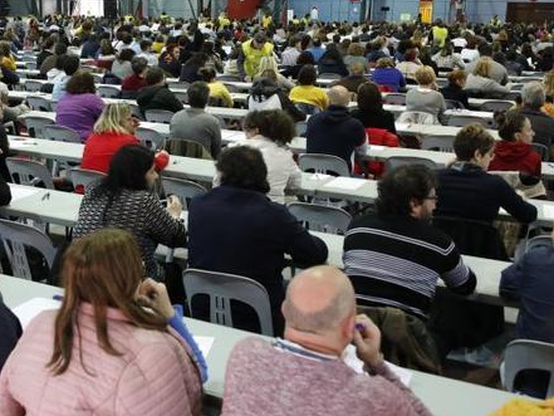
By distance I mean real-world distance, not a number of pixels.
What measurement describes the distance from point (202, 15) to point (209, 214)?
24236 mm

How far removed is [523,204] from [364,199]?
1063 mm

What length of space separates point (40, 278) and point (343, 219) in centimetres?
175

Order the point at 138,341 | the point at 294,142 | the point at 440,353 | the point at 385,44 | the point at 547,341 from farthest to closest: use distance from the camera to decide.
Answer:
the point at 385,44 > the point at 294,142 > the point at 440,353 > the point at 547,341 > the point at 138,341

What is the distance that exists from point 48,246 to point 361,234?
1681 mm

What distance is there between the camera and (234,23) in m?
23.2

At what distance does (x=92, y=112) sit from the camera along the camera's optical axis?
23.3 feet

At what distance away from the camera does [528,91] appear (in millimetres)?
6665

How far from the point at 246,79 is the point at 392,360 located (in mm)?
10139

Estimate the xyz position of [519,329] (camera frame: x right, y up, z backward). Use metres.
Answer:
(0.95, -0.48, -3.19)

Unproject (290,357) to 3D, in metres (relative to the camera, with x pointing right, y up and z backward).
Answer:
(0.03, -0.34, -1.79)

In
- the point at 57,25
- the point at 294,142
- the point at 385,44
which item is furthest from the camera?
the point at 57,25

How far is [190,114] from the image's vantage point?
6.49 meters

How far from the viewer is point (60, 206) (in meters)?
4.44

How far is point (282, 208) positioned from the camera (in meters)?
3.41

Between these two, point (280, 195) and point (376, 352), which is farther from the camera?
point (280, 195)

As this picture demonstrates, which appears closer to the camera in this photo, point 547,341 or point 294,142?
point 547,341

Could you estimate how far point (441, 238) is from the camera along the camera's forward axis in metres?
3.16

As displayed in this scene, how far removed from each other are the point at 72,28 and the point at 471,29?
32.9ft

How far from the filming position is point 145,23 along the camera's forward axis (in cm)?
2154

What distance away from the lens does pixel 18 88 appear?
37.2ft

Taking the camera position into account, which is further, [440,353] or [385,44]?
[385,44]

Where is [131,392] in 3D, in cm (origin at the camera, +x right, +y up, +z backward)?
(-36, -46, -191)
